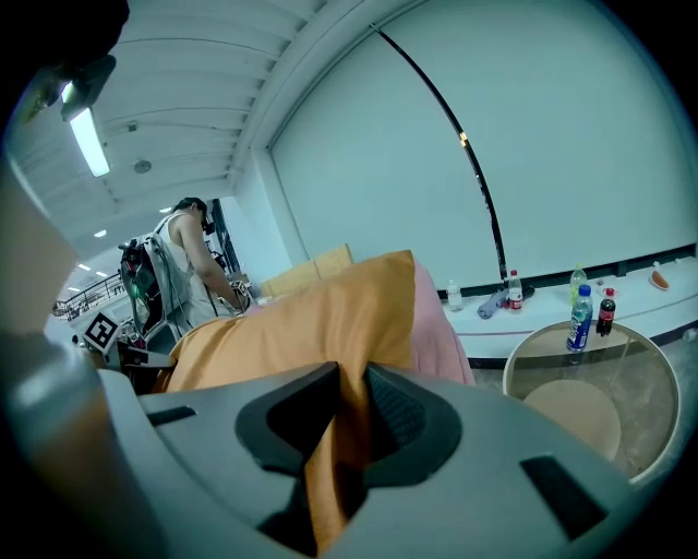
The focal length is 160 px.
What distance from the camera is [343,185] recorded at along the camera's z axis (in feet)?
4.095

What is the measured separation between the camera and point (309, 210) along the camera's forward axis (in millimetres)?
1605

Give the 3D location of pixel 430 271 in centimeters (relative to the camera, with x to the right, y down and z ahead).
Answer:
(55.3, -6.6, 106.5)

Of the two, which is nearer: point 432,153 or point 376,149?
point 432,153

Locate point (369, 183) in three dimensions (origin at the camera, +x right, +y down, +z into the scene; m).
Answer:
(0.141, -0.720, 1.109)

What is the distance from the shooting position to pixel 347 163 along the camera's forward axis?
3.750 feet

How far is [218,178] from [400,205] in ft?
9.995

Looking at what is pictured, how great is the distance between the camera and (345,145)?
1.088 metres

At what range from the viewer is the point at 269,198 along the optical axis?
1.667 metres

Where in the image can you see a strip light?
[87,141]

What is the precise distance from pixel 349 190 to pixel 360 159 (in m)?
0.254

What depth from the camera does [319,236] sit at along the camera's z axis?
5.440 ft

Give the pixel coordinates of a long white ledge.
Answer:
[544,309]

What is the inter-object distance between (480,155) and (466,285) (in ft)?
2.542

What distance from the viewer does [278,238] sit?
69.33 inches

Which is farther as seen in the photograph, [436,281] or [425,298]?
[436,281]

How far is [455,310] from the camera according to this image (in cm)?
87.9

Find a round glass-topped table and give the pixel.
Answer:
(617, 399)

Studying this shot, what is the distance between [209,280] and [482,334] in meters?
1.352

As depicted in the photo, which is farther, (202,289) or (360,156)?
(360,156)
